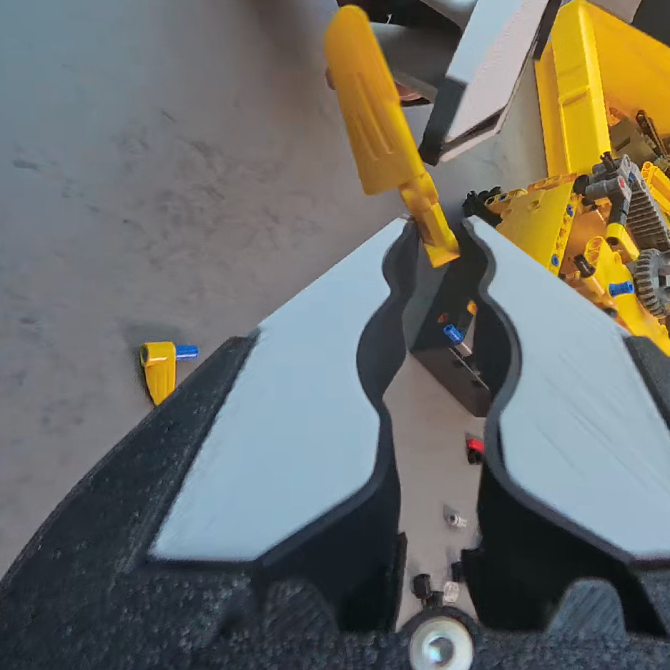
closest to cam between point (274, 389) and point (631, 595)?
Point (631, 595)

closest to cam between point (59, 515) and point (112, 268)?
Point (59, 515)

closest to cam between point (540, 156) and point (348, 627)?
Point (348, 627)

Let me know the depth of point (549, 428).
7.6 cm

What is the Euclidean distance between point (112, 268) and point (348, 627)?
15.3 cm

